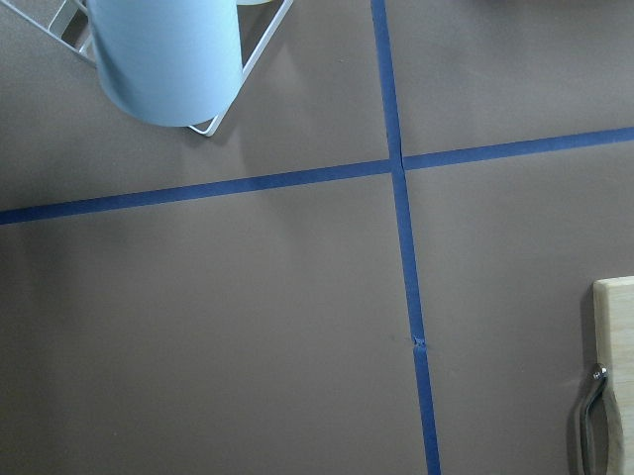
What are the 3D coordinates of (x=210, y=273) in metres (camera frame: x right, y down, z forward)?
(-0.080, 0.025, 0.346)

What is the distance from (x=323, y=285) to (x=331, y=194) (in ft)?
0.225

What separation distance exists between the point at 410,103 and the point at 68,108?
25.1 cm

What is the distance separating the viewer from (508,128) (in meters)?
0.338

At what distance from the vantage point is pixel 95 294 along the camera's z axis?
1.138 ft

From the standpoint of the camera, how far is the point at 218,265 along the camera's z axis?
345mm

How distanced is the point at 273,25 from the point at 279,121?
67mm

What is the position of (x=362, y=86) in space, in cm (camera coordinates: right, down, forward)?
(3.2, -11.2, 33.6)

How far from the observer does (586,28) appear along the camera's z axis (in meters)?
0.332

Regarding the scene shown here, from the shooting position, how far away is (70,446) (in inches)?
13.97

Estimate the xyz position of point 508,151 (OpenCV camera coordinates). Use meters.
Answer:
(0.141, -0.065, 0.339)

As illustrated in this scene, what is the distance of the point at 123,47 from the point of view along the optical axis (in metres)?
0.208

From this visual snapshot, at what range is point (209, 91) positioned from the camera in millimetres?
235

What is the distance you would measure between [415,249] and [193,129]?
0.602ft

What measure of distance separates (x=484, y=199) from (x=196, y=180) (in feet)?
0.701

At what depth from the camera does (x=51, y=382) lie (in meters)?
0.352

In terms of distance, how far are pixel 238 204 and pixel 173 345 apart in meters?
0.118

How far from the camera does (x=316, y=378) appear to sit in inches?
13.81
